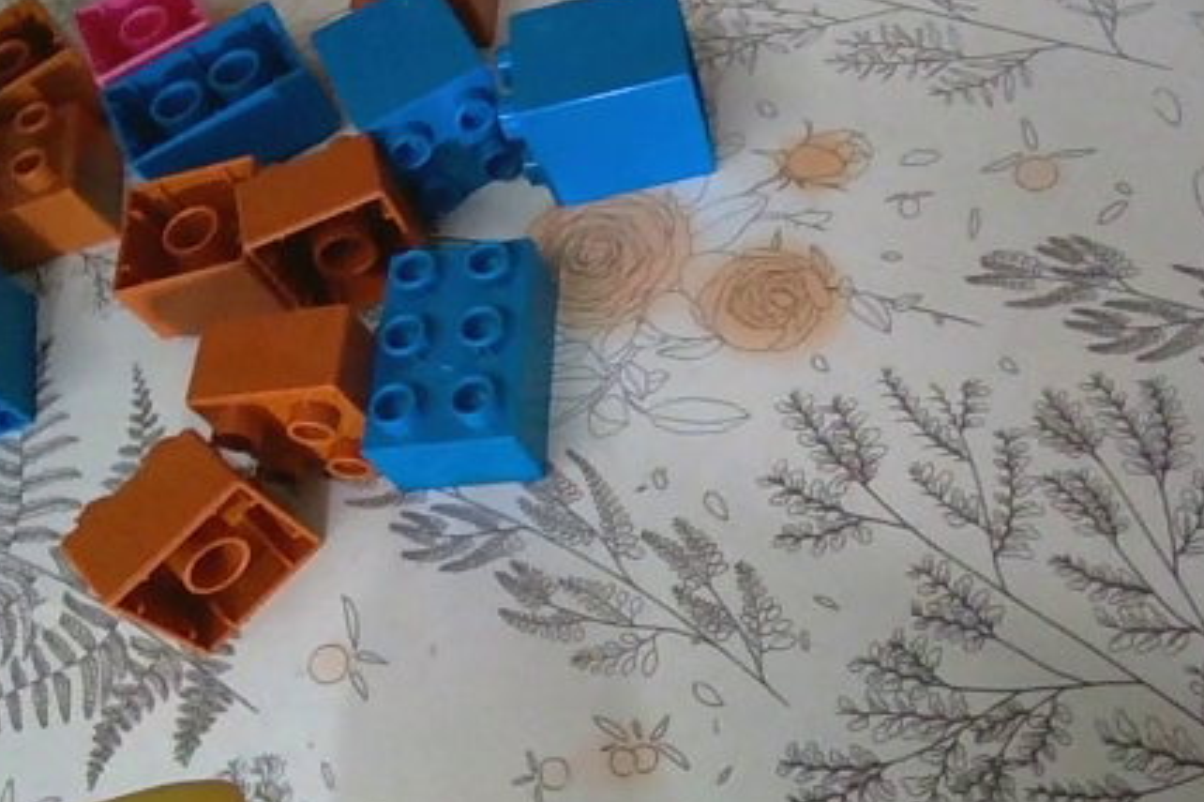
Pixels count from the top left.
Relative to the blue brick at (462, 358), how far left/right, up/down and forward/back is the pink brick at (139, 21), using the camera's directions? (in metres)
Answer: Left 0.103 metres, up 0.092 metres, forward 0.068 metres
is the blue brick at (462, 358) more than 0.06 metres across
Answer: No
